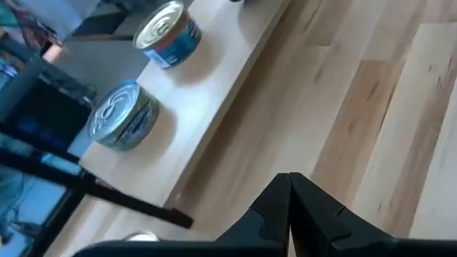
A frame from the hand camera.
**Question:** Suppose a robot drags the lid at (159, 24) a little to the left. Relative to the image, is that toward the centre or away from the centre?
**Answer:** Away from the centre.

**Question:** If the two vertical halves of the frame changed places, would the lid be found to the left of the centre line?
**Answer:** No.

